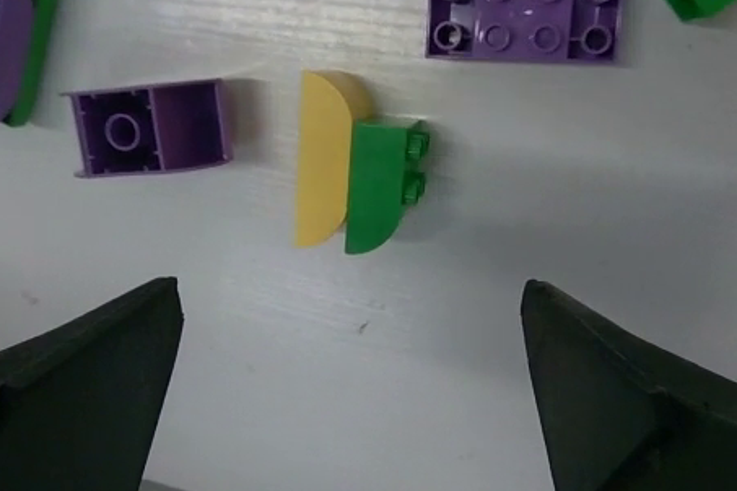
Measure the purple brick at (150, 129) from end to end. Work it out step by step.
Real span: about 5.3 cm
Endpoints: (78, 137), (227, 121)
Apparent span = sqrt((227 - 78)^2 + (137 - 121)^2) = 150 px
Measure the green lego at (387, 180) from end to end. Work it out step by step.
Real span: about 4.1 cm
Endpoints: (383, 242), (392, 125)
Apparent span = sqrt((392 - 383)^2 + (242 - 125)^2) = 117 px
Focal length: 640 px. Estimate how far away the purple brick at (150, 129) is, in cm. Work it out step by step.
Depth = focal length * real span / apparent span = 640 * 5.3 / 150 = 22.6 cm
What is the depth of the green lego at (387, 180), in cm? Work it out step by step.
Depth = focal length * real span / apparent span = 640 * 4.1 / 117 = 22.4 cm
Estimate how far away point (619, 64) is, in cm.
22.5
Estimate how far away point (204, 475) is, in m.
0.308
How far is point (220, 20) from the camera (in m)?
0.252
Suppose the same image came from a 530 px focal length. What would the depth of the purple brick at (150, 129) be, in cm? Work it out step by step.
Depth = focal length * real span / apparent span = 530 * 5.3 / 150 = 18.7 cm
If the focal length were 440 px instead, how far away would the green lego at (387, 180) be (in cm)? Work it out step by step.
Depth = focal length * real span / apparent span = 440 * 4.1 / 117 = 15.4 cm
